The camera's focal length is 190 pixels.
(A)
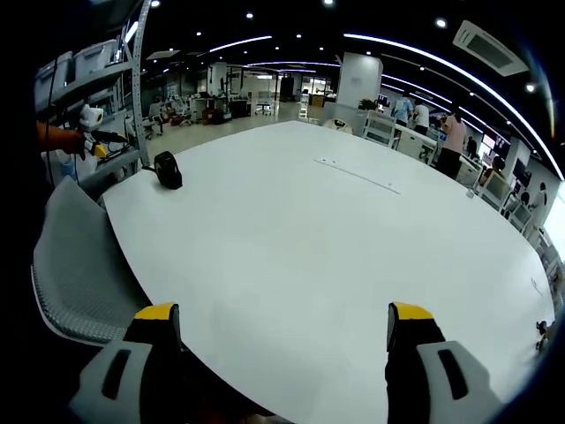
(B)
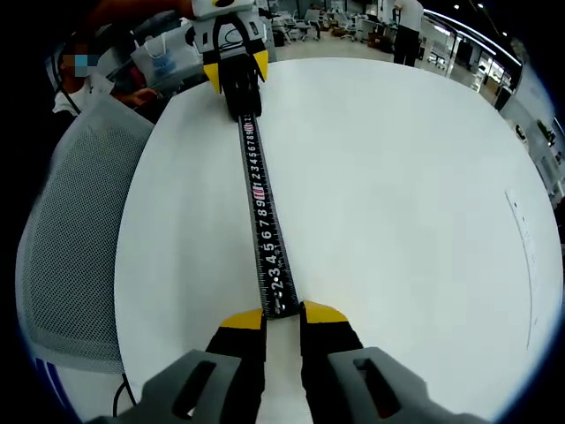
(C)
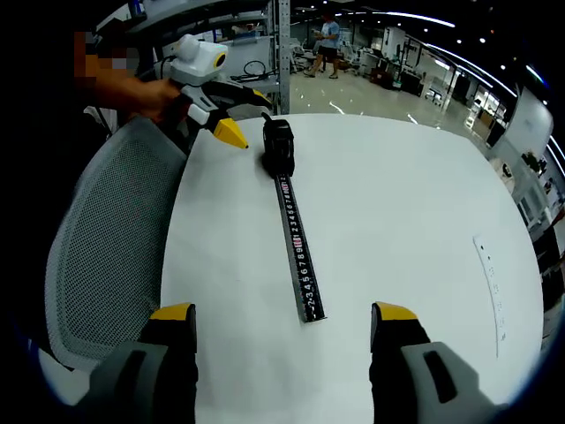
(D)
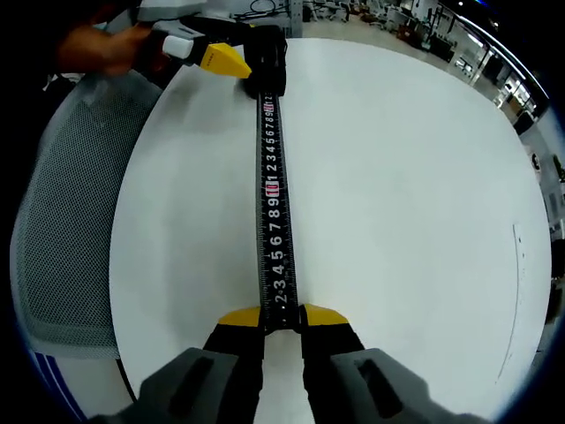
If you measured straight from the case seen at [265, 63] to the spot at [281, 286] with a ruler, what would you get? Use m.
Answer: 0.207
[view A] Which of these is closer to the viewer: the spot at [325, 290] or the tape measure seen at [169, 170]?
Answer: spot at [325, 290]
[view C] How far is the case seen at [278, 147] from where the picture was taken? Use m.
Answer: 0.273
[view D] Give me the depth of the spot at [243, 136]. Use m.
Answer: 0.172
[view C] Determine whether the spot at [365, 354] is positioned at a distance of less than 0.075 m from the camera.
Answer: No
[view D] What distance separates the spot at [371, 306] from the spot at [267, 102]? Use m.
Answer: 0.212
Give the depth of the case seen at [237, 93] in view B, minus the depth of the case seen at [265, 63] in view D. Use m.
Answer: 0.041
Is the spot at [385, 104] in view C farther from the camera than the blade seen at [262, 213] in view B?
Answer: Yes
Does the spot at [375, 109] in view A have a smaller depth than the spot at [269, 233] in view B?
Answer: No
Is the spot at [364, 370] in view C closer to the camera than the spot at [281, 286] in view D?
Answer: No
